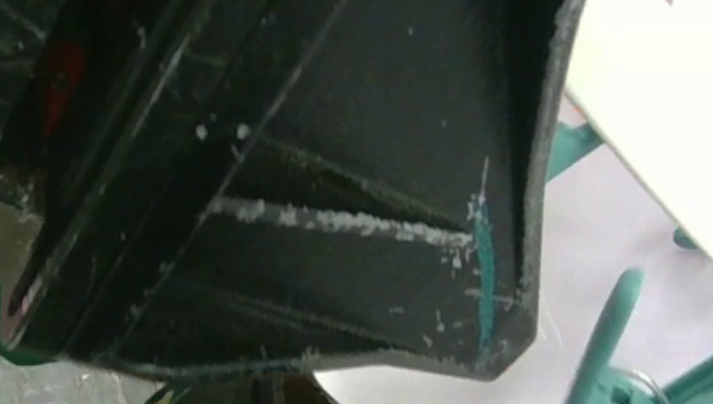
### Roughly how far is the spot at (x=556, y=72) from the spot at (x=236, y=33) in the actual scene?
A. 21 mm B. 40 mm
B

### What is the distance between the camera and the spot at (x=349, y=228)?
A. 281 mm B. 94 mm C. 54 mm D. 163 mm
B

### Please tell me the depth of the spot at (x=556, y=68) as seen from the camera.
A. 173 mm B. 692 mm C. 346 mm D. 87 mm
D

